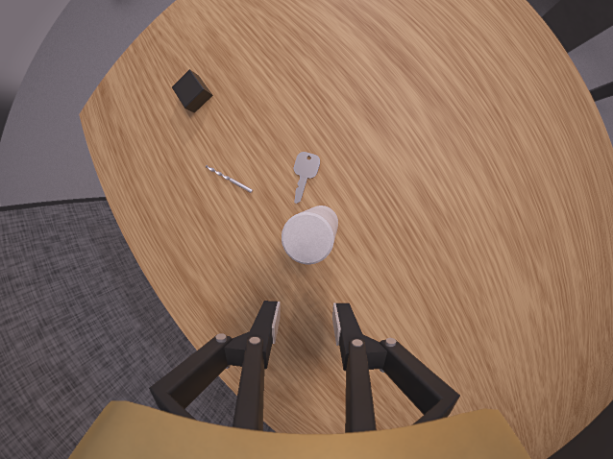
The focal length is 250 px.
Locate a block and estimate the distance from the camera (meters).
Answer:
(191, 91), 0.212 meters

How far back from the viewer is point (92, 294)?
15.71 inches

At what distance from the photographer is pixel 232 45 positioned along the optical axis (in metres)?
0.219

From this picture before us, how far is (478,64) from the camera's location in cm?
18.0

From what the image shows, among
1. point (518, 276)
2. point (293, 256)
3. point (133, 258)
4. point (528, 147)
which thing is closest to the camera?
point (293, 256)

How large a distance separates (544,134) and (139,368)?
2.574 feet

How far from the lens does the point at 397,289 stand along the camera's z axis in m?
0.229

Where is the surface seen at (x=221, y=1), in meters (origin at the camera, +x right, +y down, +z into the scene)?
(-0.108, -0.289, 0.211)

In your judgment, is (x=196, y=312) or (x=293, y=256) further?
(x=196, y=312)

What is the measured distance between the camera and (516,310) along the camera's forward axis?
0.687ft

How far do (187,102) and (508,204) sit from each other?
0.345 meters

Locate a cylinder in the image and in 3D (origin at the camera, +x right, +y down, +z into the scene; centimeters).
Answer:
(310, 234), at (0.3, 0.3, 14.8)

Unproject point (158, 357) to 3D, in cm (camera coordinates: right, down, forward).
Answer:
(-34.8, 30.1, 46.3)

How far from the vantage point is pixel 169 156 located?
24.8 cm

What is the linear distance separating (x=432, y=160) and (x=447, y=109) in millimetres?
56

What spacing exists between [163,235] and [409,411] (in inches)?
15.00

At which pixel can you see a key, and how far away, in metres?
(305, 171), 0.224 metres

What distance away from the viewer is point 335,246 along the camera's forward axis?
0.233m

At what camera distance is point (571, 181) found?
0.176m

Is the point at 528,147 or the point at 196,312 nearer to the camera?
the point at 528,147
